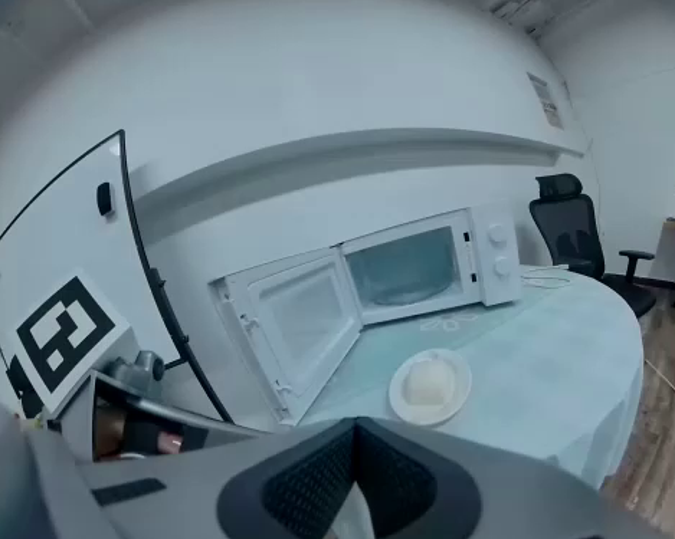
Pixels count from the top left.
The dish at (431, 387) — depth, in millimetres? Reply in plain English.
Depth: 253 millimeters.
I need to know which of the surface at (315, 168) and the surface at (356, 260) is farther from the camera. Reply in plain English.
The surface at (315, 168) is further.
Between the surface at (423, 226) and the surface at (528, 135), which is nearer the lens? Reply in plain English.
Looks like the surface at (423, 226).
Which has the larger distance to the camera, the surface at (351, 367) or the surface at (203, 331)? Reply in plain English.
My answer is the surface at (203, 331).
